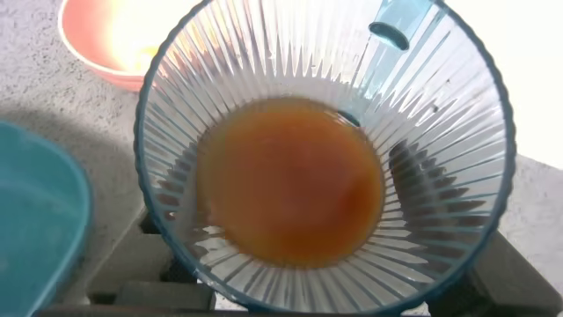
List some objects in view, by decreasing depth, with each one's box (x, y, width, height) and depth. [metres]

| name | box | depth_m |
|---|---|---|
| pink bowl | [58, 0, 139, 92] | 0.335 |
| teal bowl | [0, 122, 92, 194] | 0.260 |

